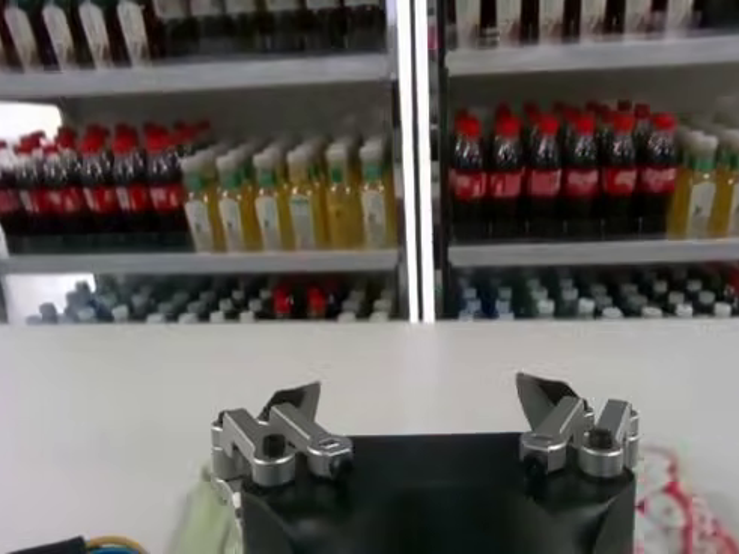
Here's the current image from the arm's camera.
Prompt: what is distance between the surface at column 477, row 453 and the surface at column 306, row 470
In m, please.
Response: 0.06

Prompt: For this image, determine the depth of the surface at column 708, row 115. In m, please.
Response: 1.11

Prompt: Going by depth from the camera, is the surface at column 622, row 190 the nearer one relative to the surface at column 246, row 92?
Response: Yes

Prompt: Estimate the true distance between the surface at column 471, row 139 and the surface at column 92, row 473. In m, please.
Response: 0.79

Prompt: Could you check which is nearer to the camera, the surface at column 477, row 453 or the surface at column 92, row 473?
Response: surface at column 477, row 453

Prompt: Estimate the distance between the camera and the surface at column 471, row 139. In m, please.
Response: 0.92

